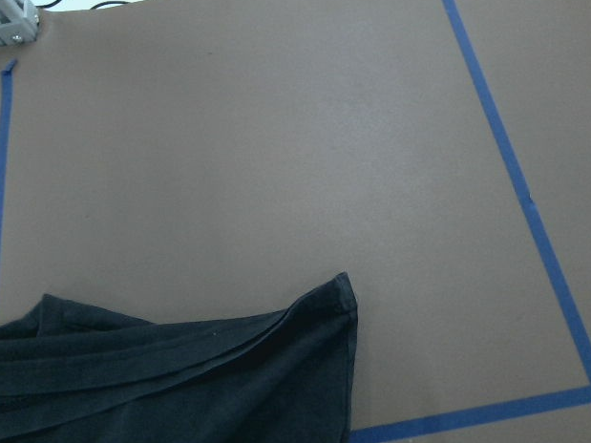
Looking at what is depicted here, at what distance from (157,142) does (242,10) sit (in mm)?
150

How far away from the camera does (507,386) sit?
276 mm

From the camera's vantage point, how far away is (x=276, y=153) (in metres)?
0.35

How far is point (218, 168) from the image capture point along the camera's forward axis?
0.35 m

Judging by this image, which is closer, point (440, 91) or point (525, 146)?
point (525, 146)

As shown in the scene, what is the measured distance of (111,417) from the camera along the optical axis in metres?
0.29

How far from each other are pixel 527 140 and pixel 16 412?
0.41 metres

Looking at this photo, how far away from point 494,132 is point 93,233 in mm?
317

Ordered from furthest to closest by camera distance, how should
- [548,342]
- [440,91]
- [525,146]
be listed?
[440,91], [525,146], [548,342]

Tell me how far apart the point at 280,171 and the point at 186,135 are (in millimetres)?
86

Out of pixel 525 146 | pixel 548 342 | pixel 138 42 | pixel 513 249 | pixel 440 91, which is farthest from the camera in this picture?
pixel 138 42

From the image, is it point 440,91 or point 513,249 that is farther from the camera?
point 440,91

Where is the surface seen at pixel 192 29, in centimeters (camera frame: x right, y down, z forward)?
(-9.4, -17.5, 40.2)

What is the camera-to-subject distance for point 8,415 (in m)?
0.29

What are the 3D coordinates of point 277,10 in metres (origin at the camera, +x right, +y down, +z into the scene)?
(-0.017, -0.192, 0.401)

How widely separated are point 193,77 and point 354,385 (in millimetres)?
280

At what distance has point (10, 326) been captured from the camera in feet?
1.04

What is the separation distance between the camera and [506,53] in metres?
0.36

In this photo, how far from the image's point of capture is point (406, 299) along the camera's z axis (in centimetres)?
30.0

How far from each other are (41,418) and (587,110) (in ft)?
1.48

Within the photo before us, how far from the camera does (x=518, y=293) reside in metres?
0.29

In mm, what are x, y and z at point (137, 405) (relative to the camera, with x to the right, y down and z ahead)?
(-102, 119, 286)

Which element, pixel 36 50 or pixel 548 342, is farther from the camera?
pixel 36 50
